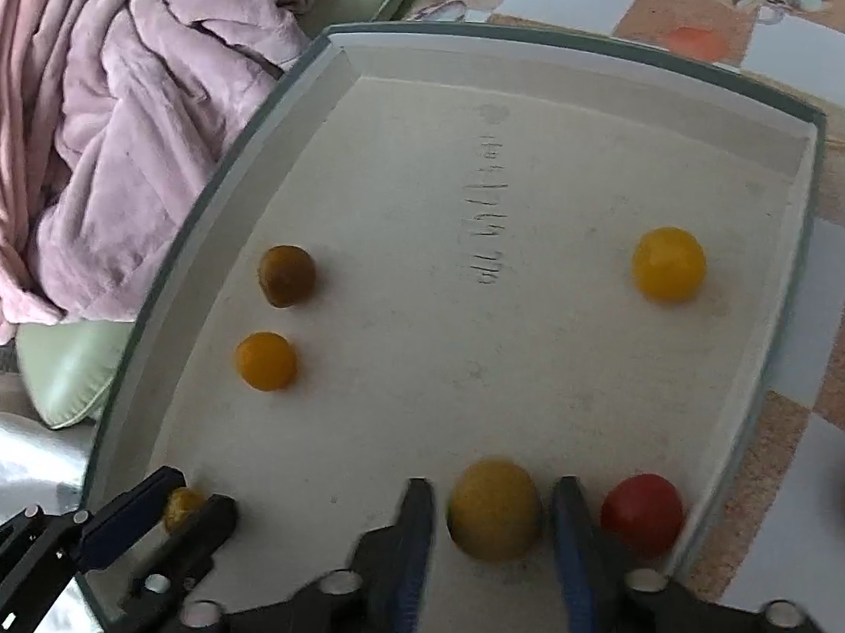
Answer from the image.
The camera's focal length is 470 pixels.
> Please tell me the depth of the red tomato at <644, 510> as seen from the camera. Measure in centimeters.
Maybe 11 cm.
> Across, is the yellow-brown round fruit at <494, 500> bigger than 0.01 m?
yes
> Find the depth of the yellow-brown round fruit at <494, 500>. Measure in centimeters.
Around 11 cm.
